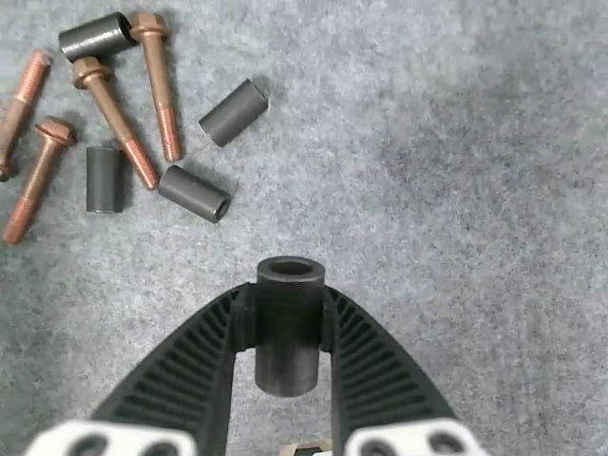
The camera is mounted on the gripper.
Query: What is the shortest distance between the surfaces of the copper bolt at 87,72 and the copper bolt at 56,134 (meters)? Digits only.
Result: 0.017
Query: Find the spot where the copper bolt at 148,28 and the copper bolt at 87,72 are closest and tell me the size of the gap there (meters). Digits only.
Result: 0.009
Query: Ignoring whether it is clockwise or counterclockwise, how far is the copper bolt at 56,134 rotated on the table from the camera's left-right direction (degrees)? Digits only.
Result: 68
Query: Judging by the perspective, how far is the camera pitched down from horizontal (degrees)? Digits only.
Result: 84
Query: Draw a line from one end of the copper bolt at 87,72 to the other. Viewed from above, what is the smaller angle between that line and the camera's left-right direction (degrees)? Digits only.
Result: 56
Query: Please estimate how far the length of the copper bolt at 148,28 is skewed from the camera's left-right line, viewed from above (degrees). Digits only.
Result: 86
